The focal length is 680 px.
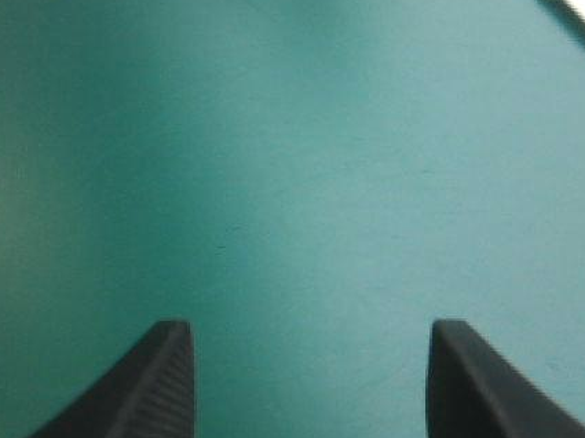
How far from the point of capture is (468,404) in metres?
0.10

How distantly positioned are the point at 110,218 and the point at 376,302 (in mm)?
154

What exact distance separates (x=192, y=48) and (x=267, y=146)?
84mm

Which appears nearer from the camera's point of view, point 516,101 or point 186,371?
point 186,371

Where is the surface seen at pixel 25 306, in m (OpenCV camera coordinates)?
(-0.141, 0.046, 0.368)

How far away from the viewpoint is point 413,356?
34.0 cm

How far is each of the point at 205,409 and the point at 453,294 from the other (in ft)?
0.45

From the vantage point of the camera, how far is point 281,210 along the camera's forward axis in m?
0.38

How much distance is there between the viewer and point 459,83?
0.39 metres

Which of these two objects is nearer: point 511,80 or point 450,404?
point 450,404

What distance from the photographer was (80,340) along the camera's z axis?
0.36 metres

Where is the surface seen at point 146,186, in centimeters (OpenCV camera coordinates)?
(-8.2, -1.8, 38.7)

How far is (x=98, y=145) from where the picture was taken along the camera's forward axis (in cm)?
39.9

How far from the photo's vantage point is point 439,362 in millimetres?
109

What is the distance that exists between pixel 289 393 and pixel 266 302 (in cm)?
4.7

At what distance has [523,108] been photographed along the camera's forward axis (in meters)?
0.39

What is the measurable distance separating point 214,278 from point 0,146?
154mm

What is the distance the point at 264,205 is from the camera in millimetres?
376

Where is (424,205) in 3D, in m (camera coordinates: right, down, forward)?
(0.072, -0.007, 0.369)

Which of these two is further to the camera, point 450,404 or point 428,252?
point 428,252

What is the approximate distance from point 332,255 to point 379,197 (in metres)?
0.04
